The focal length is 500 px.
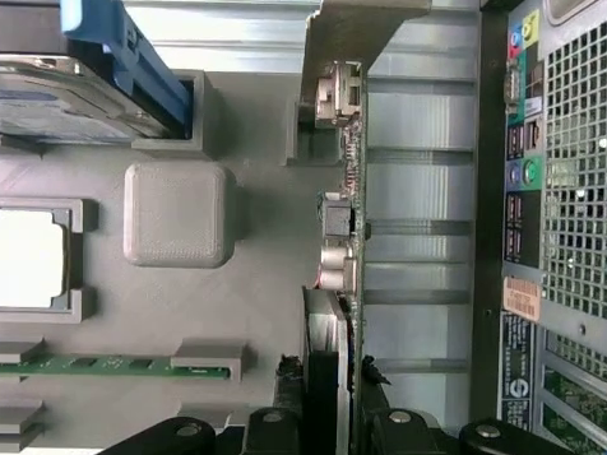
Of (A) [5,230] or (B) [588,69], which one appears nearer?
(B) [588,69]

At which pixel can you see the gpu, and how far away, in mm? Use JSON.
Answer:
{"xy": [346, 232], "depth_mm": 145}

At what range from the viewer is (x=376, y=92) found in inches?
11.13

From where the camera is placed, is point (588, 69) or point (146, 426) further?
point (146, 426)

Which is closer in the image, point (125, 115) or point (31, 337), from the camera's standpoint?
point (125, 115)

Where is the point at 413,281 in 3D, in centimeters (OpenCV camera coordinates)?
(6.3, 3.1, 28.7)

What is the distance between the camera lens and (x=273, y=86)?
0.277 metres

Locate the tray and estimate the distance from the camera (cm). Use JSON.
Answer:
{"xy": [255, 333], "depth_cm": 28.0}

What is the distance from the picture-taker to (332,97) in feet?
0.480

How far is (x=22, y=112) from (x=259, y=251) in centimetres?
13.5

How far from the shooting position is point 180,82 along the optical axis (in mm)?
236

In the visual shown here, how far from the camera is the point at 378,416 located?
0.108 m

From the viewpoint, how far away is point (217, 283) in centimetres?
27.8

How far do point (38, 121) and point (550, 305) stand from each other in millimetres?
233

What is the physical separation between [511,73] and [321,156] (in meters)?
0.105

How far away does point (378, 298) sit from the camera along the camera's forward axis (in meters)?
0.286

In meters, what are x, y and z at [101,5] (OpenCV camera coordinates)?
(-0.049, -0.054, 0.120)

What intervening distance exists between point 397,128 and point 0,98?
19.5cm

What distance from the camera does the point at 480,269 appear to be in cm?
27.1

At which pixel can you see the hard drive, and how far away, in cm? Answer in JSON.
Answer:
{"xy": [26, 78], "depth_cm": 13.7}
